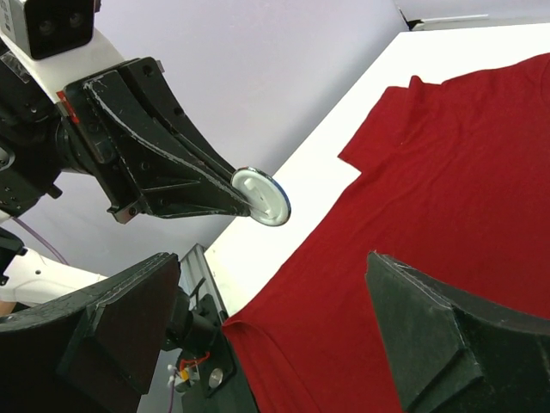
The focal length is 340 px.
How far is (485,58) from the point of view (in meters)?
0.559

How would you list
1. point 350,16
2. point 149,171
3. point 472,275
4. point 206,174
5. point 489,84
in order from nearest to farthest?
point 206,174
point 149,171
point 472,275
point 489,84
point 350,16

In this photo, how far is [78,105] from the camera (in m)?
0.200

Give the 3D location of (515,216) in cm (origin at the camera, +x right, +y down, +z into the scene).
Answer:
(27.4, 1.3, 37.9)

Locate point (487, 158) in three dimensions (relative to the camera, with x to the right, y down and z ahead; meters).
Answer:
(0.286, -0.062, 0.446)

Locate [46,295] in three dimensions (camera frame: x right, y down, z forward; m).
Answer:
(-0.317, 0.126, 0.469)

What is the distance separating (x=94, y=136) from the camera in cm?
20.9

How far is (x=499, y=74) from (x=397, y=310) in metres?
0.559

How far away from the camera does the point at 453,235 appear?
0.416 metres

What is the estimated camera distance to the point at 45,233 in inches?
28.56

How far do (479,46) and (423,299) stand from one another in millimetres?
664

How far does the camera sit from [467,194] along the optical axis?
1.429ft

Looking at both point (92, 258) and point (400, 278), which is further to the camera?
point (92, 258)

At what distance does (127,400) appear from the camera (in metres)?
0.101

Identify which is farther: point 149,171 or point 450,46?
point 450,46

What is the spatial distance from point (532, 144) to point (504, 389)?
1.519 feet

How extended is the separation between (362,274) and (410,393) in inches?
15.51

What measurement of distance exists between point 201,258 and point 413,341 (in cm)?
73.5

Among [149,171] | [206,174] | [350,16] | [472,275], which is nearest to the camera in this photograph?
[206,174]

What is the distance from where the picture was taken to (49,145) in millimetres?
279

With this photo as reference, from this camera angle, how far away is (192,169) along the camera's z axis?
21.4 cm

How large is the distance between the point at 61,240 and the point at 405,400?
32.23 inches
